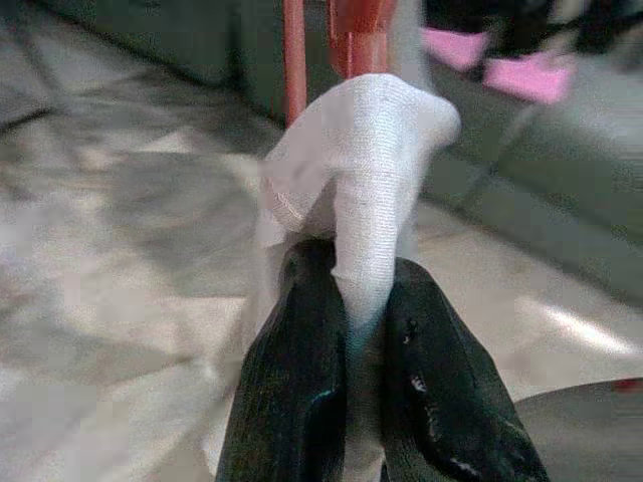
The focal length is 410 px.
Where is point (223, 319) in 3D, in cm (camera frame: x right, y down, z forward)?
(-20.5, 16.1, 83.2)

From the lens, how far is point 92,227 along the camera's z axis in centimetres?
89.1

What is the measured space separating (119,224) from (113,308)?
205 mm

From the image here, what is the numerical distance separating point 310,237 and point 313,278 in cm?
1.6

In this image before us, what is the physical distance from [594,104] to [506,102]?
198 millimetres

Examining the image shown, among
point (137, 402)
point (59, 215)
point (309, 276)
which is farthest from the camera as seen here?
point (59, 215)

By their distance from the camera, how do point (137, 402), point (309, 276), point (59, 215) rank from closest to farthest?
point (309, 276) → point (137, 402) → point (59, 215)

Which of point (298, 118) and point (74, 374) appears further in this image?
point (74, 374)

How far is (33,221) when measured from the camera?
87.2 centimetres

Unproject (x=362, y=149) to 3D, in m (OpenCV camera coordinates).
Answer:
(0.007, -0.016, 0.070)

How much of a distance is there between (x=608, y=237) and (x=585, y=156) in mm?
241

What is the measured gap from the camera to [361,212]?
0.07m

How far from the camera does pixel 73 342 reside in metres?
0.77

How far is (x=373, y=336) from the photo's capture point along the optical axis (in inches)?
2.74

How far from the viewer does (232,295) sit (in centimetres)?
86.6

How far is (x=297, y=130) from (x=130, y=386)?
31.77 inches

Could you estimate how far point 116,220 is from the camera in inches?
35.91

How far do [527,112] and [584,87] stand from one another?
18.3cm

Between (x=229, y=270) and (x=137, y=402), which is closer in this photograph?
(x=137, y=402)

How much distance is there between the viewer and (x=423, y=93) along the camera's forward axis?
0.08 meters

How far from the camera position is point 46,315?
2.583 feet

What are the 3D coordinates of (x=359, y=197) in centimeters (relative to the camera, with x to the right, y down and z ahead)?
(0.6, -0.8, 6.8)
